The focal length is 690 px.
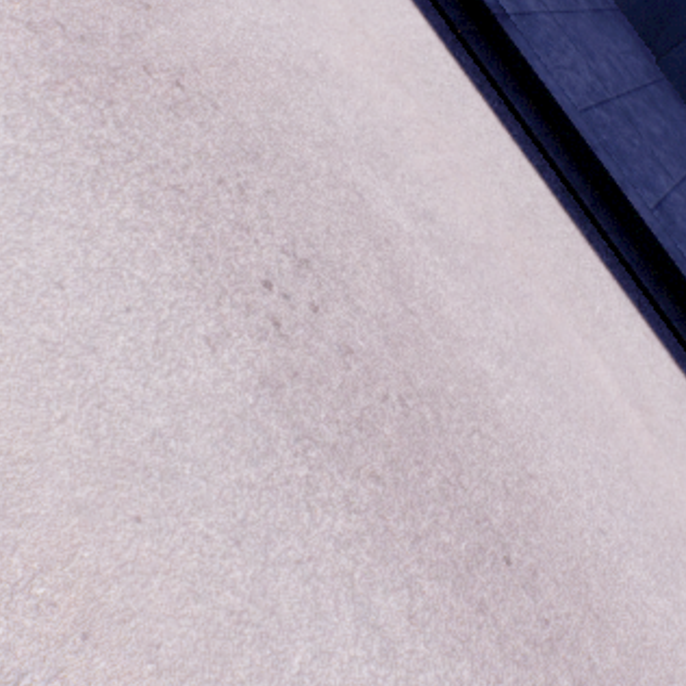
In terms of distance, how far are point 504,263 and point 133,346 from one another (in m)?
2.93

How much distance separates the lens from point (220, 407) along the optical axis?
10.6ft

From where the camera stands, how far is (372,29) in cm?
546

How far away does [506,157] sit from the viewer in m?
5.85

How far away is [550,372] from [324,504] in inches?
86.9

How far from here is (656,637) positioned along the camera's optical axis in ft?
13.8

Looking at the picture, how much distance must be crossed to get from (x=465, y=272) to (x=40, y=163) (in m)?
2.67

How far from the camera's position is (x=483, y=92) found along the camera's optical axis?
20.2 feet

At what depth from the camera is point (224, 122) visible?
4.01m

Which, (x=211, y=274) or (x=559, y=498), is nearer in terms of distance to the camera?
(x=211, y=274)

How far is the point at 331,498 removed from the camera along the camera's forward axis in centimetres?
334

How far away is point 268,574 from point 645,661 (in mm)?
2504

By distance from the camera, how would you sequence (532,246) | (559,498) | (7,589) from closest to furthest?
(7,589), (559,498), (532,246)

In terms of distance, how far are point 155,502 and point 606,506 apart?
2969mm

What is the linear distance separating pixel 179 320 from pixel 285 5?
9.32 feet

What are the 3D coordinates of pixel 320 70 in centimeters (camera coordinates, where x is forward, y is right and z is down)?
(478, -15, -193)

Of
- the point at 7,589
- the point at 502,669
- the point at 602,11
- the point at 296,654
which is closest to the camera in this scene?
the point at 7,589

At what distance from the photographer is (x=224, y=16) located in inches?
174

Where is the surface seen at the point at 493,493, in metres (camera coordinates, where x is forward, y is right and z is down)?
(3.96, 0.87, 0.84)

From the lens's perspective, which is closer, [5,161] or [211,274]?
[5,161]

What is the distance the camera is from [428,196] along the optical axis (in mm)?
4880

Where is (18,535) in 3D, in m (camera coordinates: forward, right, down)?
(2.59, -1.06, 0.63)

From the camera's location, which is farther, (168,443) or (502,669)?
(502,669)
